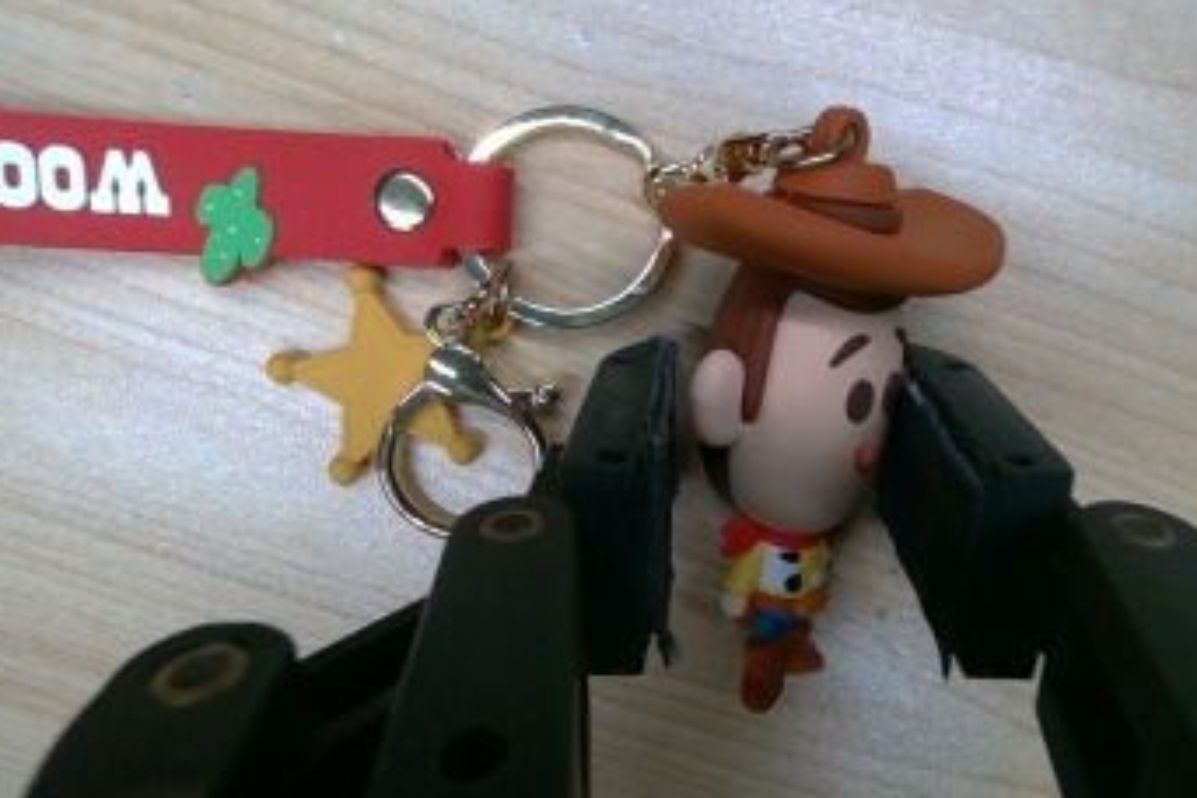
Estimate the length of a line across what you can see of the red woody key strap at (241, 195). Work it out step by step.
True span ≈ 1.9 cm
Endpoints: (236, 279), (246, 129)
Span in the image = √((246 − 236)² + (279 − 129)²) = 150 px
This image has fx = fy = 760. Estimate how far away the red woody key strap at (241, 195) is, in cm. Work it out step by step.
Depth = focal length × true span ÷ span in the image = 760 × 1.9 ÷ 150 = 9.6 cm
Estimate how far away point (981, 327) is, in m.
0.111
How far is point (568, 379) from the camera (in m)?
0.108
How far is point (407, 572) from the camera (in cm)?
10.9
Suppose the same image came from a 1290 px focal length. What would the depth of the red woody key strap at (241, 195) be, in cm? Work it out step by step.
Depth = focal length × true span ÷ span in the image = 1290 × 1.9 ÷ 150 = 16.3 cm
